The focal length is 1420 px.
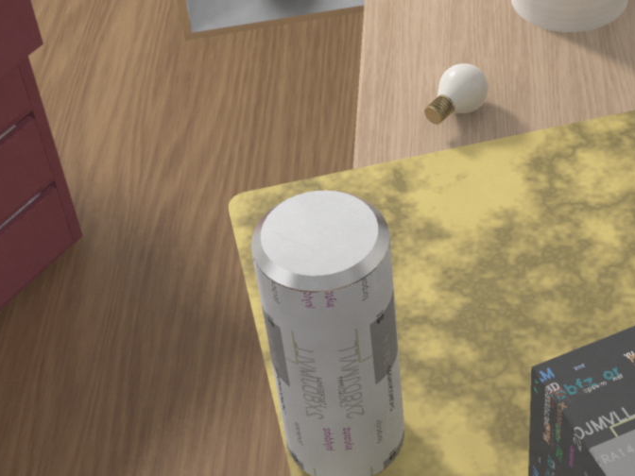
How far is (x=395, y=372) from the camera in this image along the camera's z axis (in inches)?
23.04

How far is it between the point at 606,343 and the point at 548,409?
0.115ft

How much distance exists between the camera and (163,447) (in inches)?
68.78

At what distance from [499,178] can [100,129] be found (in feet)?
4.92

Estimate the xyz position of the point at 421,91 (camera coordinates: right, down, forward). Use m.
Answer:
(0.059, -0.083, 0.795)

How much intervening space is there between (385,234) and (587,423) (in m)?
0.10

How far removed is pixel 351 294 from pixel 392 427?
0.321ft

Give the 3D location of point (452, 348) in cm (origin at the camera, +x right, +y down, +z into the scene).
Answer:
(6.3, 5.2, 66.5)

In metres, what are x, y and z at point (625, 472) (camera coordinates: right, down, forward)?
(0.112, 0.086, 0.517)

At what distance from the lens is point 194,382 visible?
5.950 ft

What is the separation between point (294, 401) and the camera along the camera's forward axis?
582 millimetres

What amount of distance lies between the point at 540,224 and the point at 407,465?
0.523ft

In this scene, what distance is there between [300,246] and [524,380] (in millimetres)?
165

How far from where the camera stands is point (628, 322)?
2.186 ft

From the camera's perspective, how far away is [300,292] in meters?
0.53

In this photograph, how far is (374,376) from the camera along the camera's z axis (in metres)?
0.57

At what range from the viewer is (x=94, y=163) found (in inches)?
83.45

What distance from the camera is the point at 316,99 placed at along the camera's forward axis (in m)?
2.18
